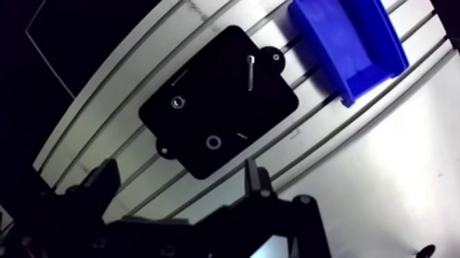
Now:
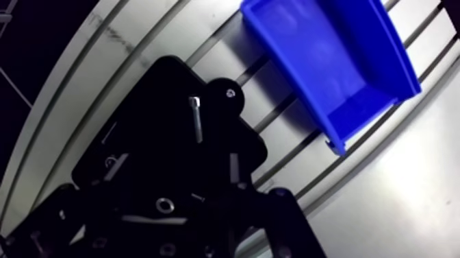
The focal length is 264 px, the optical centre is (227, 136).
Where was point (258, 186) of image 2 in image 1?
[288, 133]
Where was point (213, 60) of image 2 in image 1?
[265, 34]
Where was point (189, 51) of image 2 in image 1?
[248, 25]
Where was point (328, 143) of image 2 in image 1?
[343, 102]
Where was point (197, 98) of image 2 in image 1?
[252, 57]
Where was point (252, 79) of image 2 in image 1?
[291, 50]
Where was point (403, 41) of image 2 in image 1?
[400, 36]
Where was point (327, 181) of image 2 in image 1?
[340, 136]
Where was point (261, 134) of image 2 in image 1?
[294, 90]
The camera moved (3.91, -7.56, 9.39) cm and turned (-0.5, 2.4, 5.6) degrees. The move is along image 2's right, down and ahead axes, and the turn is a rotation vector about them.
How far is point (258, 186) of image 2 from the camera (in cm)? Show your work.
In image 1: (288, 133)
Lens distortion: small
Without the rotation = (288, 133) rotated by (0.5, -2.4, -5.6) degrees = (276, 125)
Parallax in y = 125 - 186 = -61 px
Pixels from centre = 125 - 136 = -11 px
Depth = (focal length * move down - pixels from centre * move ahead) / parallax = (264 * (-7.56) - (-11) * 9.39) / (-61) = (-1995.84 - (-103.29)) / (-61) = -1892.55 / (-61) = 31.0 cm
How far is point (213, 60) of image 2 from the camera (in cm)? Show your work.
In image 1: (265, 34)
Lens distortion: too large to triangulate
Depth ≈ 25.5 cm
